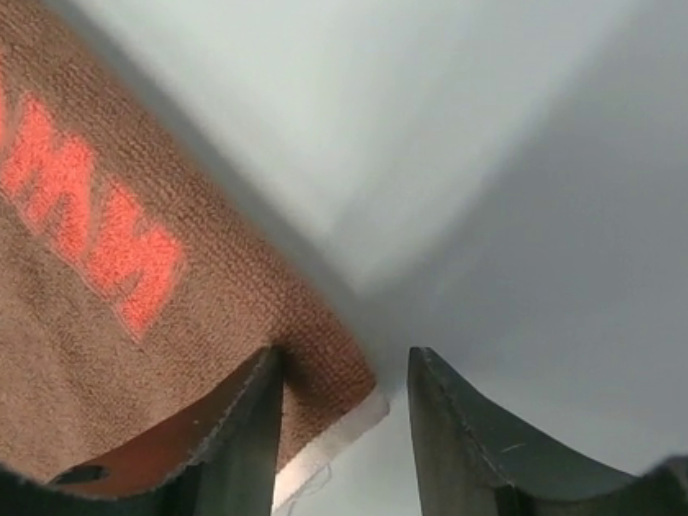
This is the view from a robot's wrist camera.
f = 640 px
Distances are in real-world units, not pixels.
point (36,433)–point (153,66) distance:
11.3 cm
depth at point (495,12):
13.4 cm
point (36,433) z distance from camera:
18.7 cm
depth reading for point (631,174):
13.0 cm
